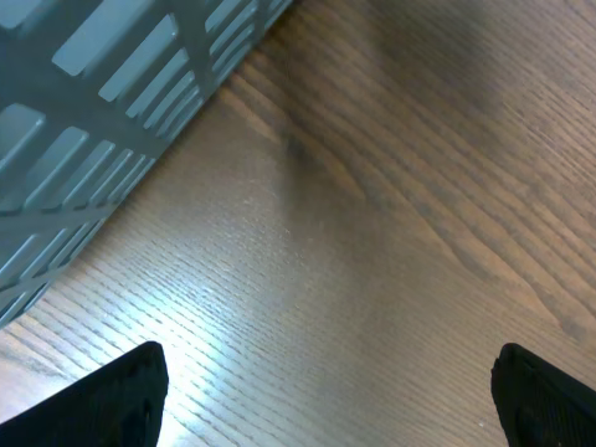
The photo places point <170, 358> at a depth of 9.7in.
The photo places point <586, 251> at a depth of 10.4in.
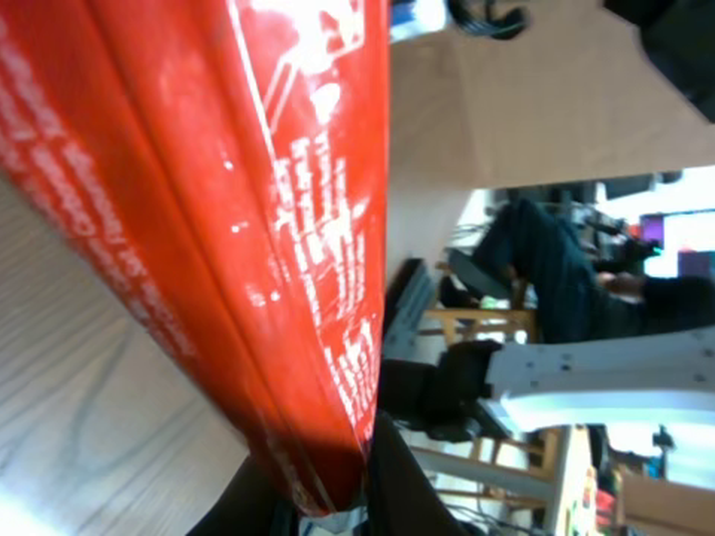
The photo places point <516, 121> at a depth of 34.5in.
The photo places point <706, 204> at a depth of 101.9in.
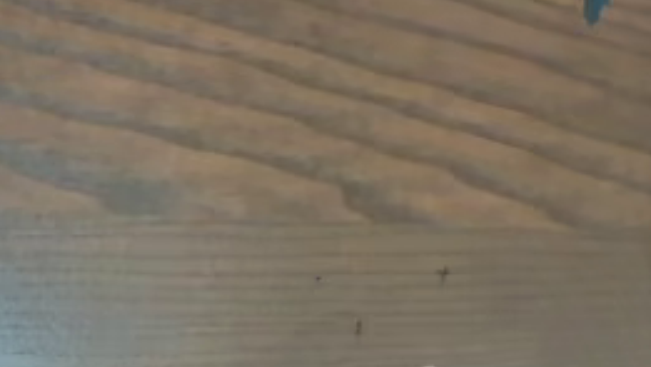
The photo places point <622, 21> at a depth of 12.5in.
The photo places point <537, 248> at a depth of 12.4in.
